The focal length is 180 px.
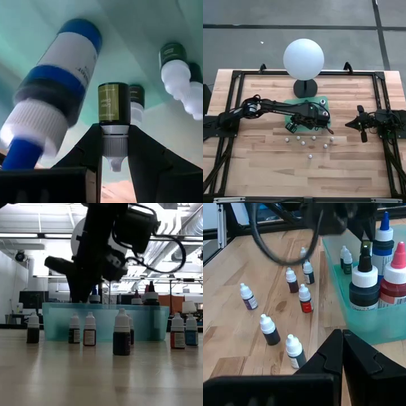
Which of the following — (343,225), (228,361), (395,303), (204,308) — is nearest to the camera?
(395,303)

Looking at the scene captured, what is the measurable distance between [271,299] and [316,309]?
9.3 centimetres

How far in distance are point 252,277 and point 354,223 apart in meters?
0.248

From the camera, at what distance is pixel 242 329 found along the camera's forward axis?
0.297m

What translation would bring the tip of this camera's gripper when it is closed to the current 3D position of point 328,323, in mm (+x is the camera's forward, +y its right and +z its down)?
(164, 13, 9)

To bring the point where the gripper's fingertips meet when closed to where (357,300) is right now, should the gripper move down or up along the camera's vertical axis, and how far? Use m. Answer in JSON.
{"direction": "up", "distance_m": 0.023}

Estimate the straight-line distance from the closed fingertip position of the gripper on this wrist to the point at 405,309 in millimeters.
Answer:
113

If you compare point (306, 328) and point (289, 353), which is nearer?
point (289, 353)

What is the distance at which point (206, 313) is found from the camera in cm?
34.8

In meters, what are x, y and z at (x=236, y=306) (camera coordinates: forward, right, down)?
(0.350, -0.122, 0.003)

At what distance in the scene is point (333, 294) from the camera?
32.6 cm

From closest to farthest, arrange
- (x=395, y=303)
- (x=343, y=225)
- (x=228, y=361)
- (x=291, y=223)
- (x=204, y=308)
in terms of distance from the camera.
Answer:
(x=395, y=303)
(x=343, y=225)
(x=228, y=361)
(x=204, y=308)
(x=291, y=223)

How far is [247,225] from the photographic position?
0.701 m

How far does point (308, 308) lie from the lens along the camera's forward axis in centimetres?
29.2

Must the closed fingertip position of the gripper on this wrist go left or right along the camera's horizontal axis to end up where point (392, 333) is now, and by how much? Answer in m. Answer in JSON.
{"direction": "right", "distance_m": 0.084}

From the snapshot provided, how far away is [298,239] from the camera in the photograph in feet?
1.929

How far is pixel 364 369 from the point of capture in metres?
0.061

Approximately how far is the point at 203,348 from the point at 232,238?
0.520 m

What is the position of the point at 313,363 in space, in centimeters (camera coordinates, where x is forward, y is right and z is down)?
(6.5, 0.3, 2.1)

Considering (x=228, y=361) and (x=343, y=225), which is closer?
(x=343, y=225)

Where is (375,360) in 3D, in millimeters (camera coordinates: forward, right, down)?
(65, 26, 21)

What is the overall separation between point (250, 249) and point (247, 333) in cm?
36.6

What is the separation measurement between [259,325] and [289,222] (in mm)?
473

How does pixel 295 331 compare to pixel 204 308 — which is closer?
pixel 295 331

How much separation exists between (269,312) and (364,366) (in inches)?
10.59

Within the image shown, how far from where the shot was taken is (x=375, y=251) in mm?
289

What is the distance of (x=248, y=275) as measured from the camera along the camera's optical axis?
44.5 centimetres
